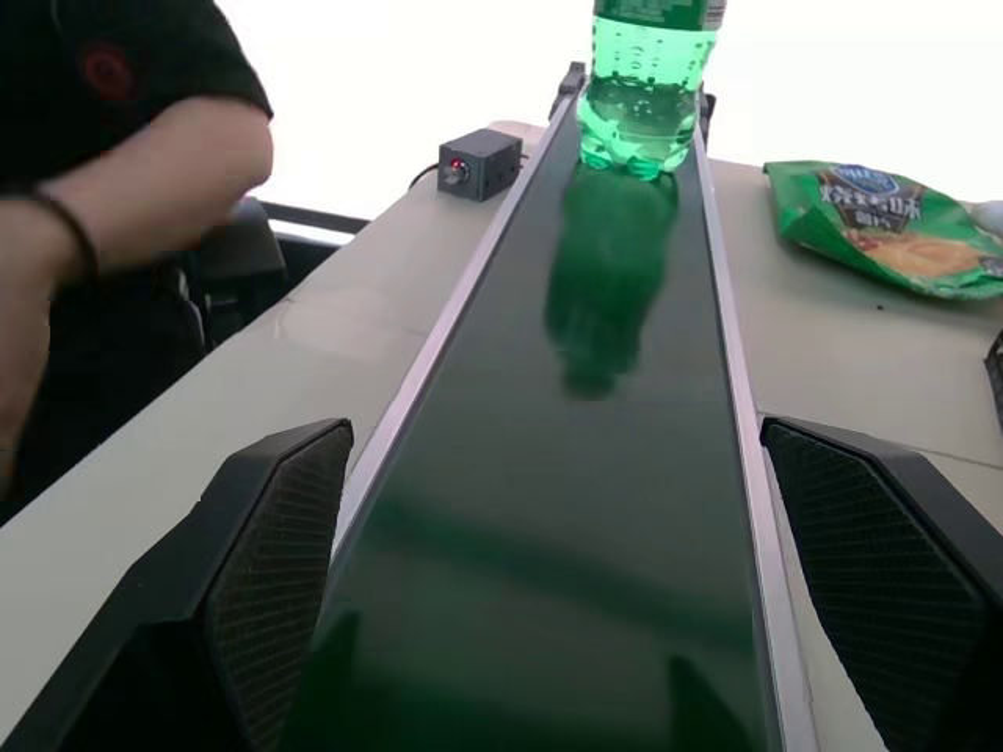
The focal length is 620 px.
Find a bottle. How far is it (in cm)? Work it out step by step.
Position in the image: (646, 86)
Edge pixels: (591, 77), (698, 92)
Size in the image = √((698 − 591)² + (92 − 77)²) = 108 px
Actual size ≈ 5.3 cm
Distance from the camera = focal length × actual size / size in the image = 620 × 5.3 / 108 = 30.4 cm
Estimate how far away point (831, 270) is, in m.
0.392
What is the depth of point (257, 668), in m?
0.064
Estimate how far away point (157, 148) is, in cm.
40.2
